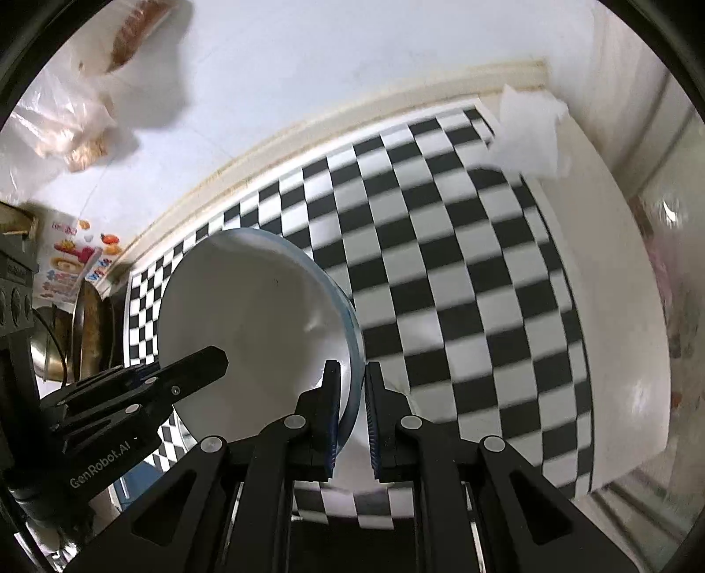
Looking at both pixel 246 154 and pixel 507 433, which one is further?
pixel 246 154

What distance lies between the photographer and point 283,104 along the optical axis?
1.018ft

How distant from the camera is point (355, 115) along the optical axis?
0.34 meters

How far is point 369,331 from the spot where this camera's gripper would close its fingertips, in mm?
170

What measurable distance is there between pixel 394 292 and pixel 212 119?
1.193ft

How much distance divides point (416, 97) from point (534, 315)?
334mm

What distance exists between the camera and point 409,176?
12.33 inches

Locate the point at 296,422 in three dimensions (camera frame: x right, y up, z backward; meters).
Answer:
(-0.016, -0.037, -0.075)

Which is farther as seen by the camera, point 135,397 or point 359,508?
point 359,508

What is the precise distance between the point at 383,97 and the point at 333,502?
1.816ft

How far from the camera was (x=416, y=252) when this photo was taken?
294mm

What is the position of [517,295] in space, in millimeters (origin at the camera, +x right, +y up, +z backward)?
(172, 3, -242)

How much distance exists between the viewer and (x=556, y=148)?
0.22 meters

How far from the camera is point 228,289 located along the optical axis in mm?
141

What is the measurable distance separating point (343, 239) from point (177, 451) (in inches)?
20.31

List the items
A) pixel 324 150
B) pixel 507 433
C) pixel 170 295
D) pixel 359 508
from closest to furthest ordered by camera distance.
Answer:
1. pixel 170 295
2. pixel 507 433
3. pixel 359 508
4. pixel 324 150

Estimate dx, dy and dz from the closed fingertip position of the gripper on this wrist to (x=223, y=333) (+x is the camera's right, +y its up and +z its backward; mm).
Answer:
(-78, 16, -21)

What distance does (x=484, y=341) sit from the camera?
0.816 ft

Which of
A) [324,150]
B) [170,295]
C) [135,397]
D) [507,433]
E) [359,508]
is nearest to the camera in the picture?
[135,397]

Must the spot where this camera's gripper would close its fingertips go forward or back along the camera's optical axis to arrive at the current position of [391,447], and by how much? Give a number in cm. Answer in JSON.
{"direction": "back", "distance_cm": 6.1}

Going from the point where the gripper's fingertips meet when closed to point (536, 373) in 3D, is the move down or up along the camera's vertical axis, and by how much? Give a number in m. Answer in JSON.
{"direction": "down", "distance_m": 0.039}

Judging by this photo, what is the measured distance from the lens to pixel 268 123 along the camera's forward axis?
0.34 metres

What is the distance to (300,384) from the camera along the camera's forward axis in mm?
150

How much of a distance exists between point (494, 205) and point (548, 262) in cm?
8.9

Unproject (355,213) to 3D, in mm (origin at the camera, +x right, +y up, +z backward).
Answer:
(6, 108, -333)

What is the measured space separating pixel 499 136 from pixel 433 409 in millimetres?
339
